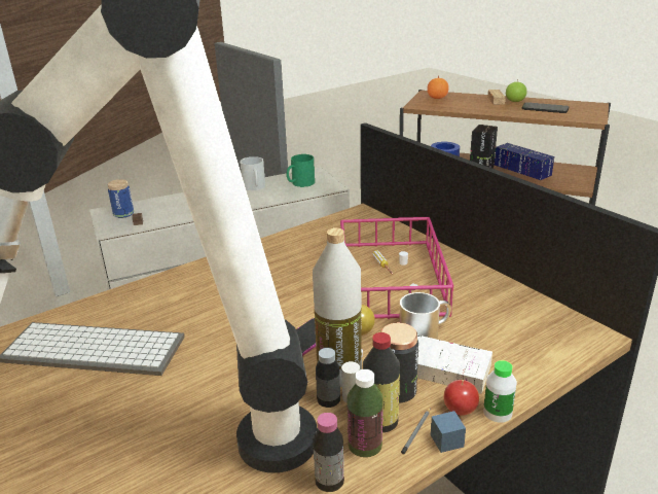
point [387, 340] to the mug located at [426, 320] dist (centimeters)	26
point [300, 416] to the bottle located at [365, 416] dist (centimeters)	14
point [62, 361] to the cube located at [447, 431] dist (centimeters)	78
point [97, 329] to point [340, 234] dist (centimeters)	63
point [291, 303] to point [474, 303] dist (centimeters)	42
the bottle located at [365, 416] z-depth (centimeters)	103
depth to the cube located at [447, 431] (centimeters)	106
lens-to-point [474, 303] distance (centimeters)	147
